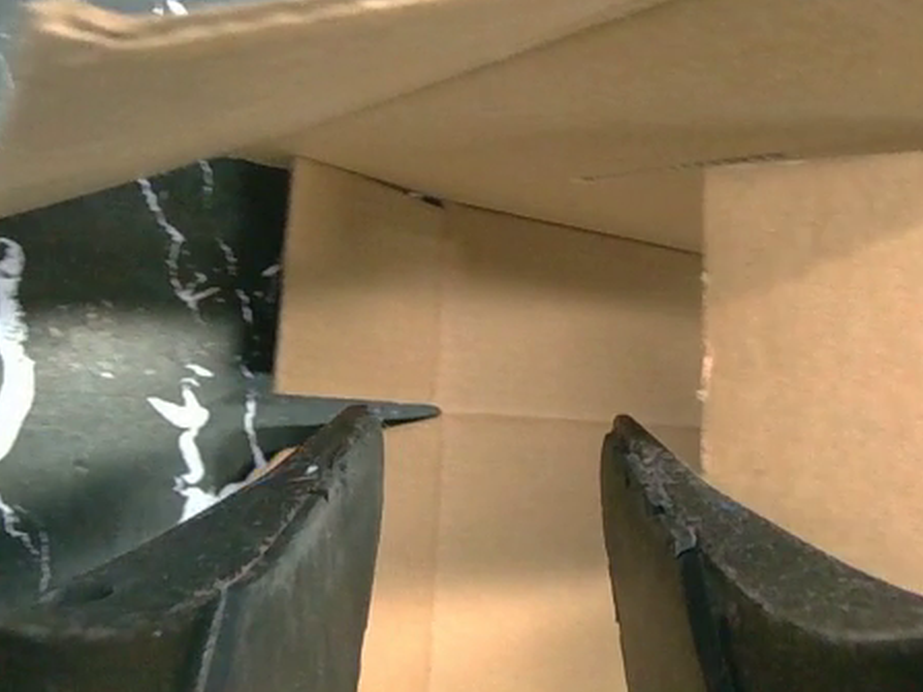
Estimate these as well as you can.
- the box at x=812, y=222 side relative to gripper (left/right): Right
